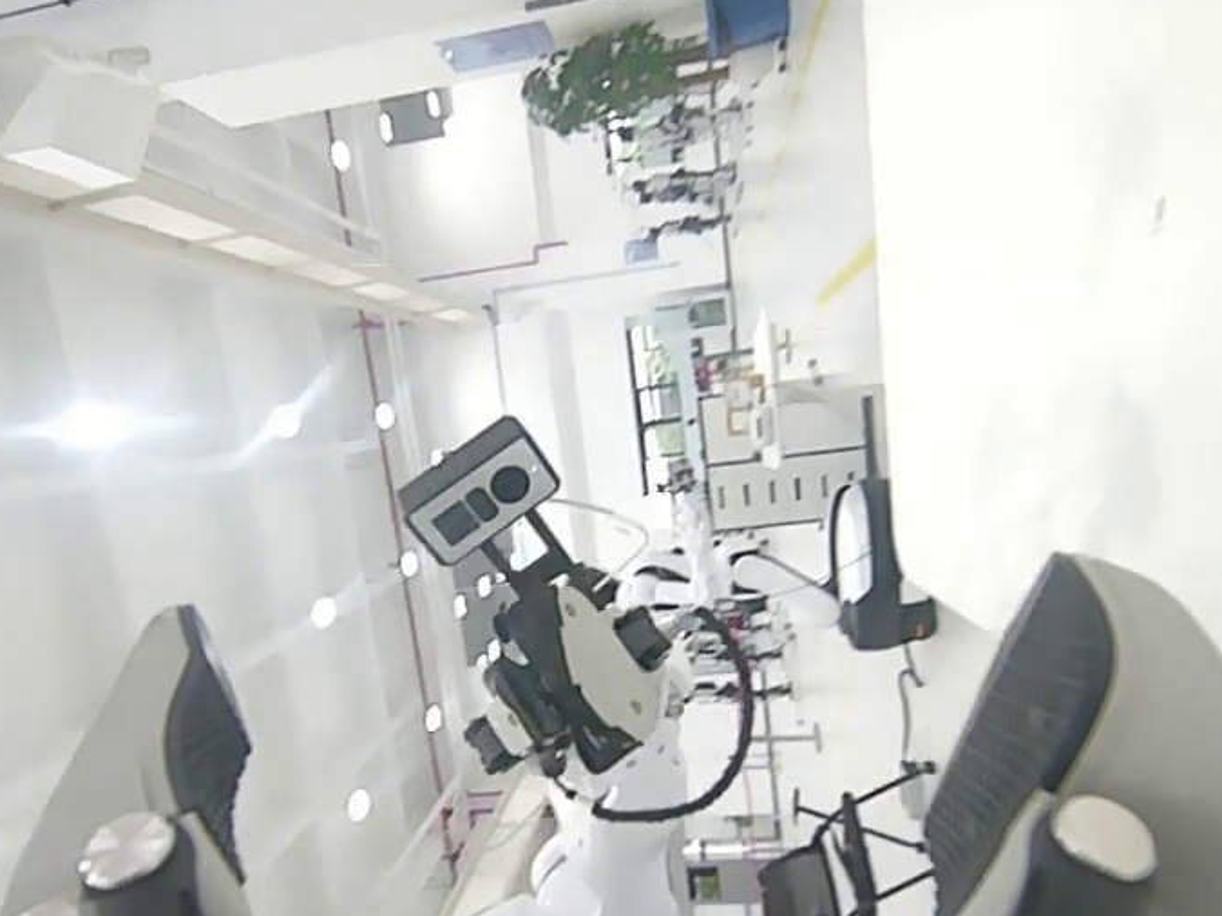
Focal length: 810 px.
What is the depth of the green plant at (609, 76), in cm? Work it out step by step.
Real span: about 116.0 cm
Edge pixels: (528, 106), (696, 45)
Span in the image = sqrt((696 - 528)^2 + (106 - 45)^2) = 179 px
Depth = focal length * real span / span in the image = 810 * 116.0 / 179 = 524.9 cm
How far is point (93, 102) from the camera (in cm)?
458.0
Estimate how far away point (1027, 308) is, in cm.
41.8
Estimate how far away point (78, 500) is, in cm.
544.9
